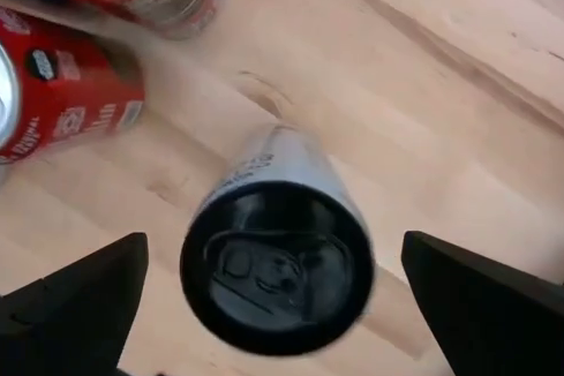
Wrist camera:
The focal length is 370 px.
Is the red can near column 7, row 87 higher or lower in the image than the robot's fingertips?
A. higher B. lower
A.
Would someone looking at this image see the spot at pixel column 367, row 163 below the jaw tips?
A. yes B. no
B.
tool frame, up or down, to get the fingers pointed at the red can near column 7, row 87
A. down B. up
B.
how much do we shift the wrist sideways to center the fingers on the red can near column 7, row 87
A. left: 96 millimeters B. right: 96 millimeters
A.
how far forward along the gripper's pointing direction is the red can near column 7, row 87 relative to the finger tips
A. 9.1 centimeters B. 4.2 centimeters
B.
